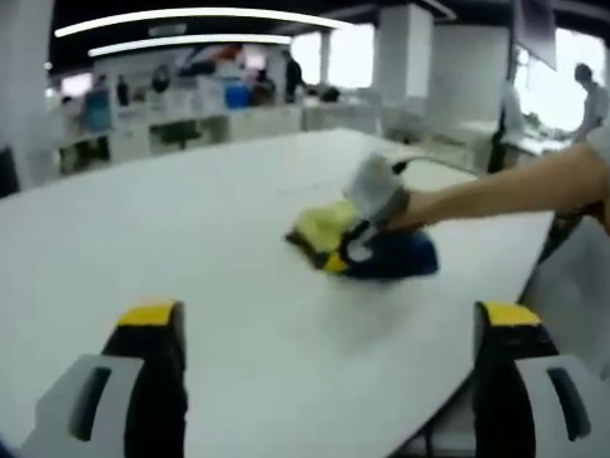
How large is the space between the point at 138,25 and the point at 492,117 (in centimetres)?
784.2

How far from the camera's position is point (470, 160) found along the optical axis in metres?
2.222

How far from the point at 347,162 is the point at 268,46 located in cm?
768.8

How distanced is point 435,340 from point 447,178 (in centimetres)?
68.2

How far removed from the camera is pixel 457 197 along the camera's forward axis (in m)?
0.298

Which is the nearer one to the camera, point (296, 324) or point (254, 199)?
point (296, 324)

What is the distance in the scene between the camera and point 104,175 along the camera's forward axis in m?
0.792

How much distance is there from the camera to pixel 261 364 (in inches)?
11.19

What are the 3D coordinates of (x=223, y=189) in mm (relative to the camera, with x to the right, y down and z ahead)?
(-226, -104, 707)

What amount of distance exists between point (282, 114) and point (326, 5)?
3682 millimetres

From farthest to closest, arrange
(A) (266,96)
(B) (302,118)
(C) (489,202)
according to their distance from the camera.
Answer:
(B) (302,118)
(A) (266,96)
(C) (489,202)

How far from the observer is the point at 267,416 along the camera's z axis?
22.7 centimetres

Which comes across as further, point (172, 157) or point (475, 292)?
point (172, 157)

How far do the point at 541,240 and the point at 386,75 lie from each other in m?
4.693

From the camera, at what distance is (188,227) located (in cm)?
54.0

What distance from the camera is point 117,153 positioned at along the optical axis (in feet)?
6.018

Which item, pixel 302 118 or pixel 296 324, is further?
pixel 302 118

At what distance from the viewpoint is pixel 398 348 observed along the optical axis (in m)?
0.298

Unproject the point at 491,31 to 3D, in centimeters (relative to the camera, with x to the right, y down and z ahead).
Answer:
(345.2, -355.4, 298.5)

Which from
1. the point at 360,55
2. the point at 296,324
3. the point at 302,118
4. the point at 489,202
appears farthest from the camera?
the point at 360,55

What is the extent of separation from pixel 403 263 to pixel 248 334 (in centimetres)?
25.8

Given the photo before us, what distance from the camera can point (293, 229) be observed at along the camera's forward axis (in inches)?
20.84

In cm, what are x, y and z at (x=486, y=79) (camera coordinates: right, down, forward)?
(340.3, -271.1, 354.6)
